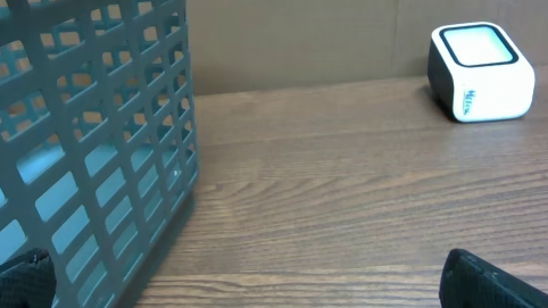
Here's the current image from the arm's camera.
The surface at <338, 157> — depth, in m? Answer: roughly 0.436m
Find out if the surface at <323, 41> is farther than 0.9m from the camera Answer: no
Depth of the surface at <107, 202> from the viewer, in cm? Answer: roughly 21.7cm
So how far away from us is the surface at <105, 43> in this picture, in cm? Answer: roughly 18.8cm
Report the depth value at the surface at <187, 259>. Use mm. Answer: roughly 323mm
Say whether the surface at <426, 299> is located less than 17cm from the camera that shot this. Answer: no
